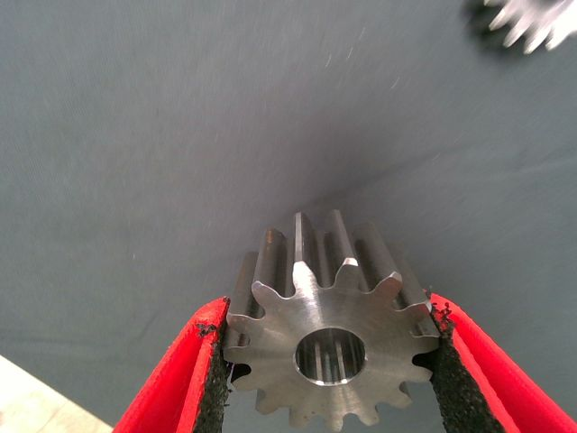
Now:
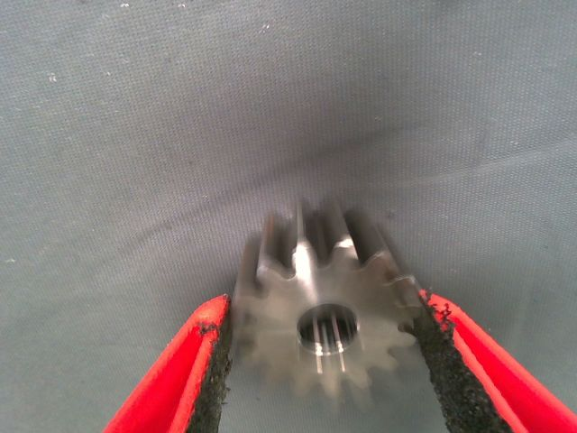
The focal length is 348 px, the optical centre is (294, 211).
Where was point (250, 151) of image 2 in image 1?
[384, 145]
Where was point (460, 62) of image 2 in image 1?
[521, 92]
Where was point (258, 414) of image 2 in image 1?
hidden
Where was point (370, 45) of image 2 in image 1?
[465, 82]
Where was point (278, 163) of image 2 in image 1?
[400, 154]
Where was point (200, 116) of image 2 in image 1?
[357, 123]
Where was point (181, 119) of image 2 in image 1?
[345, 124]
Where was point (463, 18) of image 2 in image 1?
[524, 66]
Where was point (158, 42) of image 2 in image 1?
[339, 79]
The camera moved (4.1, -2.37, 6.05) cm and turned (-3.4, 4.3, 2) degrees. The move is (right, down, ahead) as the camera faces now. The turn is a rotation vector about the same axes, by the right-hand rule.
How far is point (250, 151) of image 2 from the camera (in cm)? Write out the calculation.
In image 1: (384, 145)
Lens distortion: small
Without the rotation = (384, 145) rotated by (3.4, -4.3, -2) degrees = (355, 122)
Disparity in x = 355 - 250 = 105 px
Pixels from centre = 355 - 294 = 61 px
Depth = (focal length * move right - pixels from centre * move ahead) / disparity = (348 * 4.1 - 61 * 6.05) / 105 = (1426.8 - 369.05) / 105 = 1057.75 / 105 = 10.1 cm
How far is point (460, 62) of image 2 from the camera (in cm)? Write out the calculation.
In image 1: (521, 92)
Lens distortion: small
Without the rotation = (521, 92) rotated by (3.4, -4.3, -2) degrees = (486, 67)
Disparity in x = 486 - 460 = 26 px
Pixels from centre = 486 - 294 = 192 px
Depth = (focal length * move right - pixels from centre * move ahead) / disparity = (348 * 4.1 - 192 * 6.05) / 26 = (1426.8 - 1161.6) / 26 = 265.2 / 26 = 10.2 cm
